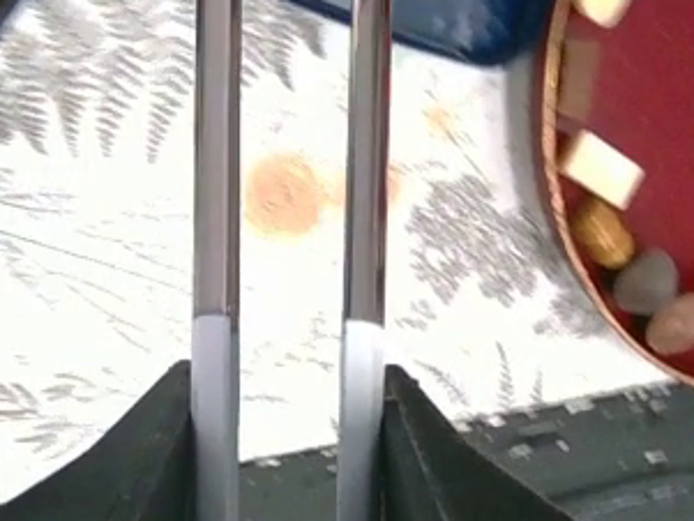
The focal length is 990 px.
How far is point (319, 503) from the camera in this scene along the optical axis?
0.450 m

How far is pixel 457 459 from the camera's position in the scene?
10.2 cm

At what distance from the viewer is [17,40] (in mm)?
364

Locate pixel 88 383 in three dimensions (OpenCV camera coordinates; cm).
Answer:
(-10.5, 5.0, 39.8)

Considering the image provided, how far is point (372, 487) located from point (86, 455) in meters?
0.034

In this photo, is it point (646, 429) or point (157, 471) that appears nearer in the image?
point (157, 471)

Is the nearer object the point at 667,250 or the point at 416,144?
the point at 416,144

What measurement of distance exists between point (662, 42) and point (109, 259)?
278mm

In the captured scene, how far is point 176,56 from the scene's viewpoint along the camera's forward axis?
1.275 feet

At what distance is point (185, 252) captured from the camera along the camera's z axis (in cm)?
40.5

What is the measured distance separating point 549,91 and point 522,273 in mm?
90

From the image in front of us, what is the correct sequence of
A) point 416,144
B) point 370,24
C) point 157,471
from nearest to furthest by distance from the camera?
point 157,471
point 370,24
point 416,144

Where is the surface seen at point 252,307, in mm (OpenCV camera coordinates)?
(-41, 20, 421)

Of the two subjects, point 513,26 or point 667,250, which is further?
point 667,250

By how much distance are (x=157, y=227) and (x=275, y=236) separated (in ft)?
0.166

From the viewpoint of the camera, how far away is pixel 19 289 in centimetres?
38.1

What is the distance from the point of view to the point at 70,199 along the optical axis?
0.382 meters

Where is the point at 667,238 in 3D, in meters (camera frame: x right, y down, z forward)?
(0.158, -0.011, 0.497)

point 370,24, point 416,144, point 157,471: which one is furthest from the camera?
point 416,144

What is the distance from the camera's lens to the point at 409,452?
0.104 metres

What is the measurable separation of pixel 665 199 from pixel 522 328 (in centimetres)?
9.7

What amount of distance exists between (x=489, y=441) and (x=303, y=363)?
0.108 metres

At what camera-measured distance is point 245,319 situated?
0.421m
